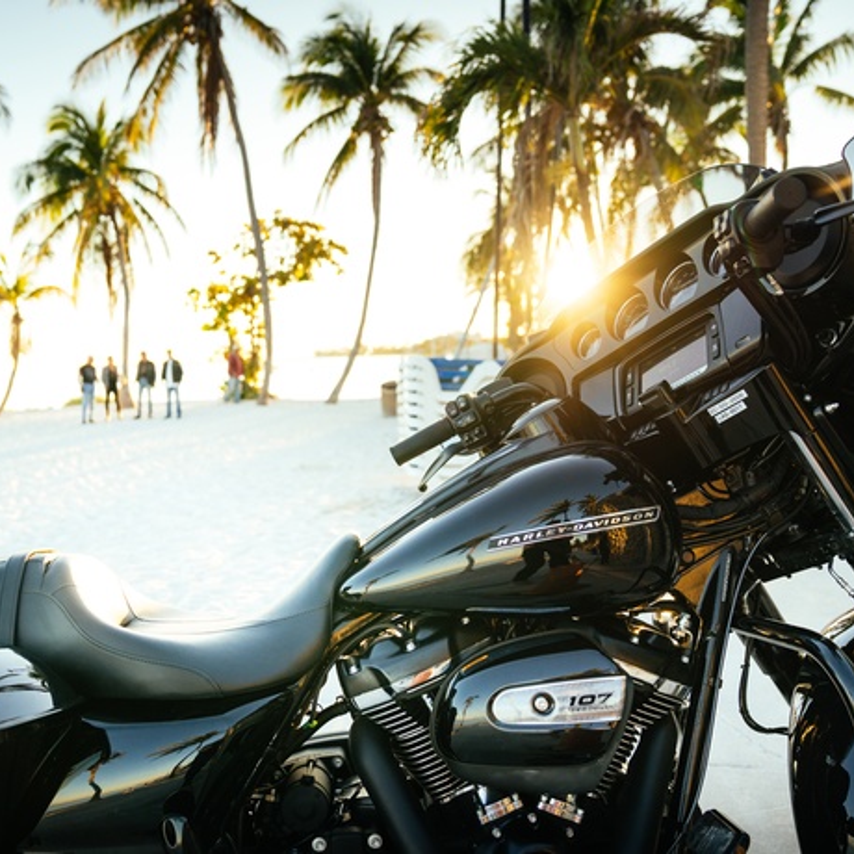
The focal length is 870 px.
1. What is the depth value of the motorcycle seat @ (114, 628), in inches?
58.1 inches
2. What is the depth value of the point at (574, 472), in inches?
53.6 inches
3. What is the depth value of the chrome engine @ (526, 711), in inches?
51.8 inches
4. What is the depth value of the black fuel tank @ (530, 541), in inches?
52.5 inches
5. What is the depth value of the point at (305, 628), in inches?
57.4 inches
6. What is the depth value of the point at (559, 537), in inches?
52.3 inches
